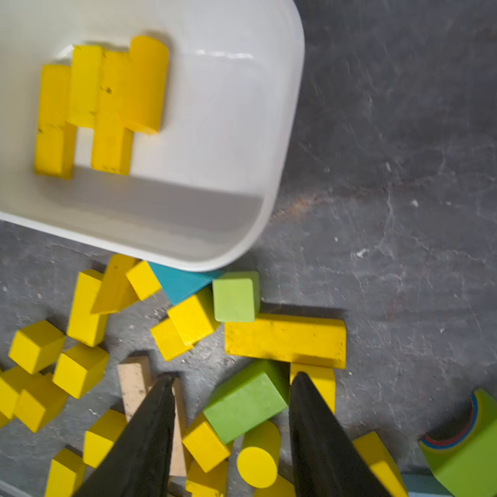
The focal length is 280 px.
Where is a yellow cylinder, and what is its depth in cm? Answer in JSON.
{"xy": [258, 459], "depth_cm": 20.5}
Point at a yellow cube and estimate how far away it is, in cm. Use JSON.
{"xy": [37, 344], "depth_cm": 25.5}
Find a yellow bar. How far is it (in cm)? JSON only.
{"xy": [54, 162], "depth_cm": 25.0}
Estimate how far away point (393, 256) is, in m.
0.201
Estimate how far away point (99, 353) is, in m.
0.265
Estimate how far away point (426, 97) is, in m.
0.190
